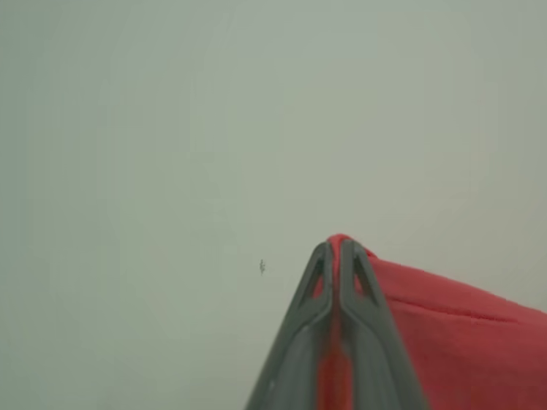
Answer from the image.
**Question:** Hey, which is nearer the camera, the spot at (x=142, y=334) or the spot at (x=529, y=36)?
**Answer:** The spot at (x=142, y=334), it seems.

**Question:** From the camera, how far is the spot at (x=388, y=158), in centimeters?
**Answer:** Around 29.8 cm.

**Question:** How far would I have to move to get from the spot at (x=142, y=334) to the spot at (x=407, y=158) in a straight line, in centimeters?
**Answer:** 26.3 cm or so.

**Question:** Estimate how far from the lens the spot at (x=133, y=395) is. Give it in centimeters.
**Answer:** It's 22.2 cm away.

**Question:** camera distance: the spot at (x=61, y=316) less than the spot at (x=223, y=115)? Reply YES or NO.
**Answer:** YES

